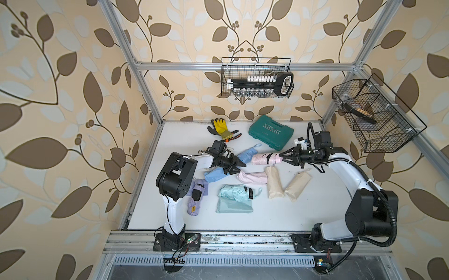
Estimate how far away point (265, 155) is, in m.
0.866
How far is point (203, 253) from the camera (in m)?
0.728
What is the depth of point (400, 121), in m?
0.664
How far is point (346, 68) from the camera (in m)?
0.943
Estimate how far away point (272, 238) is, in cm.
76.7
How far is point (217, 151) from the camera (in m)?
0.818
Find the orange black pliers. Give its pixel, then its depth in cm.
(233, 132), 114.7 cm
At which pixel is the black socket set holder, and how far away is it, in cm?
(280, 83), 85.3 cm
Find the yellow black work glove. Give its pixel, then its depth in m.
(219, 127), 1.159 m
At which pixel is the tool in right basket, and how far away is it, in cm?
(359, 112), 75.5 cm
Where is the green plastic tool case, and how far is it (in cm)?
(263, 129), 112.5 cm
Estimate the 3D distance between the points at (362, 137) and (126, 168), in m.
1.083
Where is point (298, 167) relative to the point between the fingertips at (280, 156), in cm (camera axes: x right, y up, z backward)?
6.8, -4.4, 4.9
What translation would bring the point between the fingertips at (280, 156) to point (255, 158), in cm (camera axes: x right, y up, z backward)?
-11.2, -1.6, -5.4
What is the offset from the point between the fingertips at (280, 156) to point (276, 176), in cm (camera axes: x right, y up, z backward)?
0.5, -11.9, -9.4
